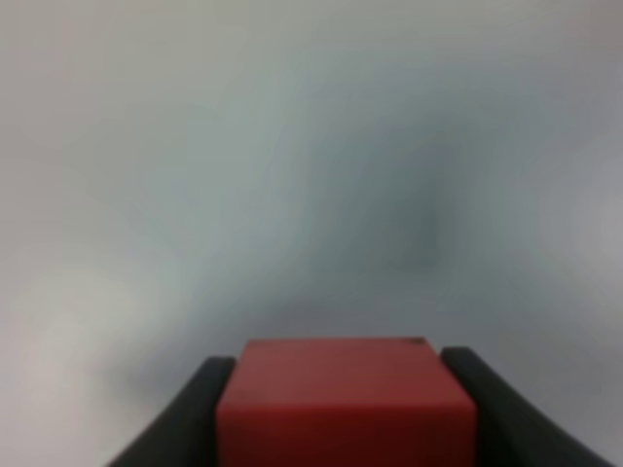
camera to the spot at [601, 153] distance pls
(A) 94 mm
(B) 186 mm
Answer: B
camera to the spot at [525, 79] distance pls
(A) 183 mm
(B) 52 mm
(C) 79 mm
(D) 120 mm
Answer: A
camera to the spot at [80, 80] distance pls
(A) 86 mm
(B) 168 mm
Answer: B
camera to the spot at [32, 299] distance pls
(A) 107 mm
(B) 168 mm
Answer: B
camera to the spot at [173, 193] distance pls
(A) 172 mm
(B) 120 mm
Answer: A
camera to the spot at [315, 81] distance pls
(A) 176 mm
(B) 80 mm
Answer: A
